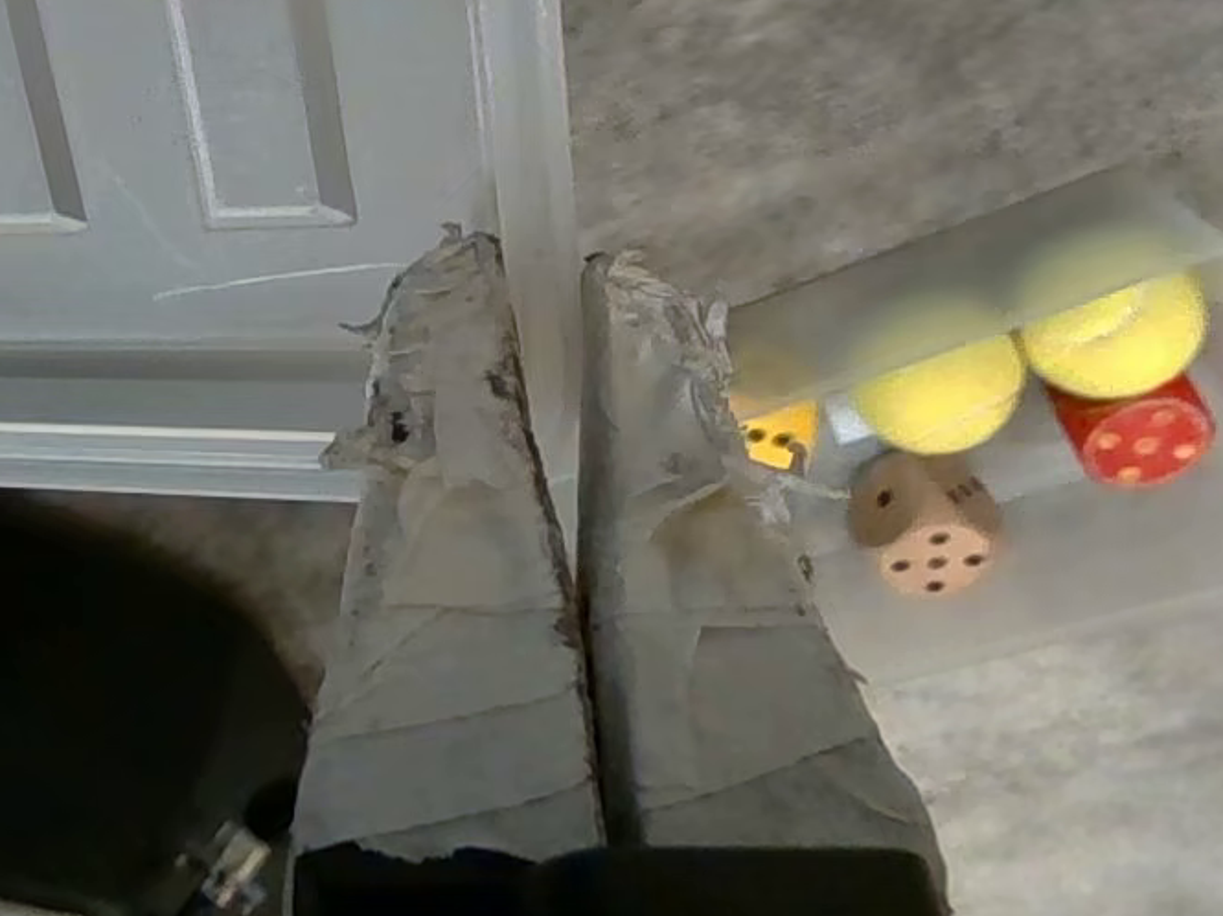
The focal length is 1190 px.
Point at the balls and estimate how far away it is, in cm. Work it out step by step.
Pixel: (937, 390)
Endpoints: (870, 430), (1025, 376)
Span in the image = sqrt((1025 - 870)^2 + (430 - 376)^2) = 164 px
Real span ≈ 6.2 cm
Distance from the camera = focal length * real span / span in the image = 1190 * 6.2 / 164 = 45.0 cm
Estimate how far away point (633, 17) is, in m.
0.444
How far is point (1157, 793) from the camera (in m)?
0.702
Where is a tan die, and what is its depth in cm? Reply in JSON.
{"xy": [922, 525], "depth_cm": 51.6}
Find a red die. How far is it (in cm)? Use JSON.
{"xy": [1135, 429], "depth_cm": 47.3}
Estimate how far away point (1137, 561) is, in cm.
51.9
